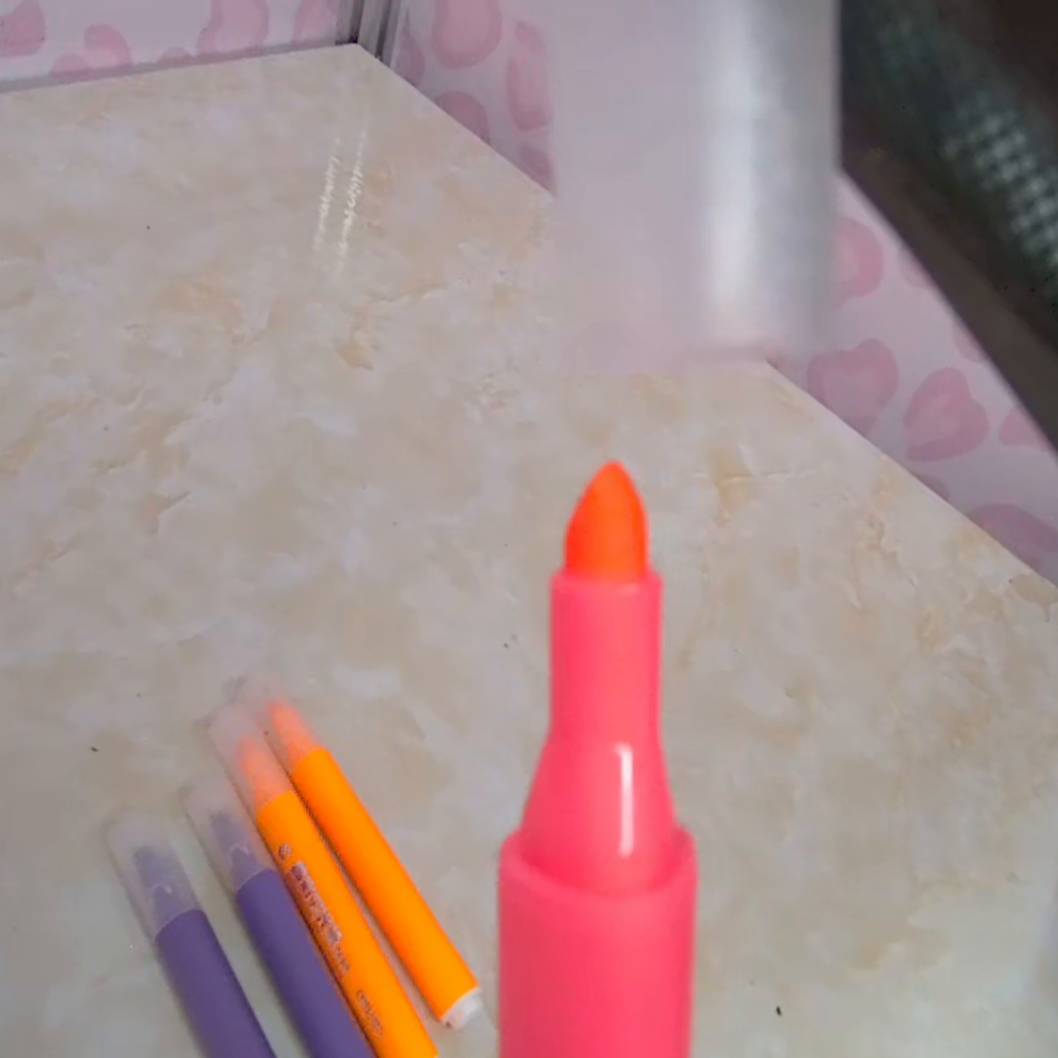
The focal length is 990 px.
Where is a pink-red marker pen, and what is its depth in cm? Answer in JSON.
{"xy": [599, 854], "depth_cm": 7.2}
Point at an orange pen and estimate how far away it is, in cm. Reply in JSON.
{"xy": [353, 835], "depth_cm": 32.6}
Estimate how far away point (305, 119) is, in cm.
62.4
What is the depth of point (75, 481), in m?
0.39
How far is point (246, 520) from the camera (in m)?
0.41
